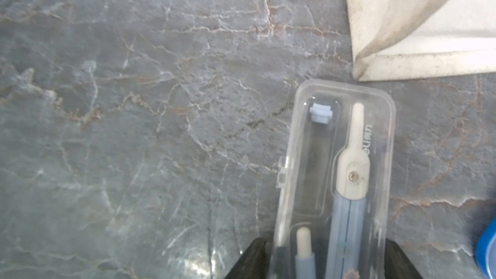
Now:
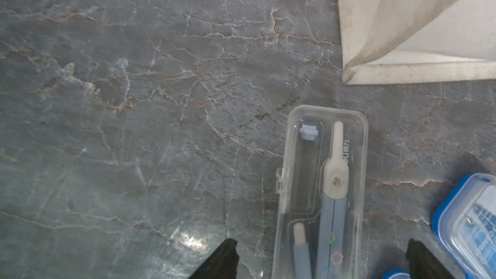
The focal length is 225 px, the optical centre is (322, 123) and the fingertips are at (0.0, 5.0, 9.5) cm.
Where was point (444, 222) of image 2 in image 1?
[494, 254]
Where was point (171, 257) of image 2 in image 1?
out of view
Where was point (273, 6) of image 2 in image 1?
out of view
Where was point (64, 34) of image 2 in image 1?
[23, 35]
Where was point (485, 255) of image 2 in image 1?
out of view
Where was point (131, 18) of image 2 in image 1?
[101, 14]
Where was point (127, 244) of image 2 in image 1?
out of view
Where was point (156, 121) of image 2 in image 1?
[128, 134]
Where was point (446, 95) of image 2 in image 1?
[483, 90]
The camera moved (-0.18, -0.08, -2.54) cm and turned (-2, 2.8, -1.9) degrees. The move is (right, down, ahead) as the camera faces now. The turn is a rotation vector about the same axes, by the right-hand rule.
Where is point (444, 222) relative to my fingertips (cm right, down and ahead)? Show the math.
Same point in image 1: (494, 254)
Lens distortion: small
With the camera's turn undone = (494, 254) rotated by (2, -2.8, 1.9) degrees = (470, 245)
Shift in x = 470 - 444 = 26 px
Pixels from centre = 470 - 322 = 148 px
Depth = (focal length * move right - pixels from centre * move ahead) / shift = (225 * (-0.18) - 148 * (-2.54)) / 26 = (-40.5 - (-375.92)) / 26 = 335.42 / 26 = 12.9 cm
Right of the camera: about 7.0 cm
Down from the camera: about 5.3 cm
Offset = (right, down, depth) - fingertips = (7.0, 5.3, 12.9) - (0.0, 5.0, 9.5) = (7.0, 0.3, 3.4) cm
Between the fingers? no
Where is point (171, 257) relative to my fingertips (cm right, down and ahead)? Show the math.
Same point in image 1: out of view, so can't triangulate
Depth by eye: about 11.4 cm
Right of the camera: about -7.7 cm
Down from the camera: about 6.4 cm
Offset = (right, down, depth) - fingertips = (-7.7, 6.4, 11.4) - (0.0, 5.0, 9.5) = (-7.7, 1.4, 1.9) cm
Between the fingers? no
